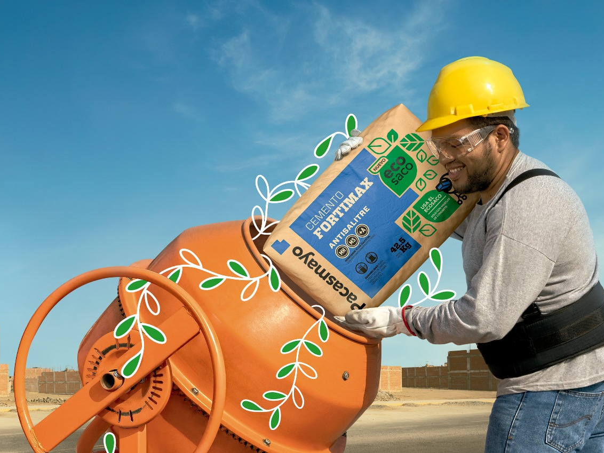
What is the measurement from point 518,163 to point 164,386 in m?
1.43

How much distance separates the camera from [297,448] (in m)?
2.33

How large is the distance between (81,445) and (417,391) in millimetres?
29944

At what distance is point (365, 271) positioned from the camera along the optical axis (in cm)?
220

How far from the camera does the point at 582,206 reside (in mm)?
2045

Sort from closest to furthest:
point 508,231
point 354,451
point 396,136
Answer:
point 508,231 < point 396,136 < point 354,451

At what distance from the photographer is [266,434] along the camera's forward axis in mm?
2250

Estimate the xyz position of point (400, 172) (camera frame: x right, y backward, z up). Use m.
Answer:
(0.35, -2.23, 0.19)

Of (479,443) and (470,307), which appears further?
(479,443)

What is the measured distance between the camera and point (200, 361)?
2.22 m

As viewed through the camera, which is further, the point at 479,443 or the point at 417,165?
the point at 479,443

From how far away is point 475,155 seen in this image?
83.1 inches

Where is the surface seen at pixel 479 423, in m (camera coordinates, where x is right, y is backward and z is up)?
(3.43, -12.03, -3.81)

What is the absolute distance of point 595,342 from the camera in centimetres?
199

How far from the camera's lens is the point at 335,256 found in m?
2.18

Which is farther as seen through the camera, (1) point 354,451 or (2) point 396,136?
(1) point 354,451

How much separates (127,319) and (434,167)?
123 centimetres

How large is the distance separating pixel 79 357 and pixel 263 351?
0.84 m

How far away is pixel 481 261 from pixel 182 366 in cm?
111

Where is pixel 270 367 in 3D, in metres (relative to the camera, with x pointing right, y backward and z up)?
(-0.11, -2.17, -0.49)

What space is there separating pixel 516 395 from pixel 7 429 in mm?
11650

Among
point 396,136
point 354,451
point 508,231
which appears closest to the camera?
point 508,231

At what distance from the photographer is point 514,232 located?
1.89 metres
